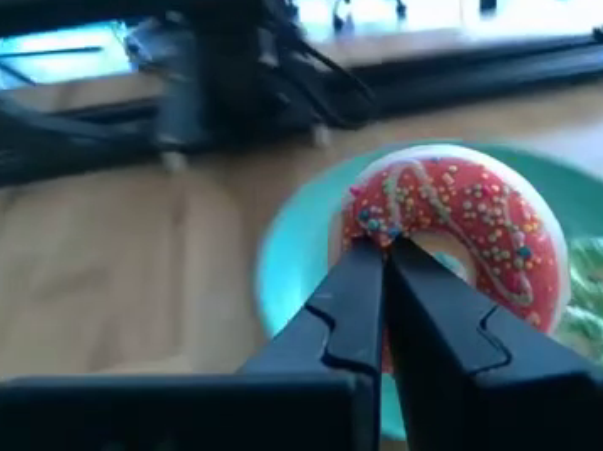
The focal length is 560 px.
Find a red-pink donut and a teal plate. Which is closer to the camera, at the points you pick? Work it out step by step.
Red-pink donut: at (446, 190), depth ≈ 10.7 cm
Teal plate: at (595, 211), depth ≈ 29.2 cm
Depths: 10.7 < 29.2
Closer: red-pink donut
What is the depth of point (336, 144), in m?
0.41
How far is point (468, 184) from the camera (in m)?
0.11
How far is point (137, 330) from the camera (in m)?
0.28
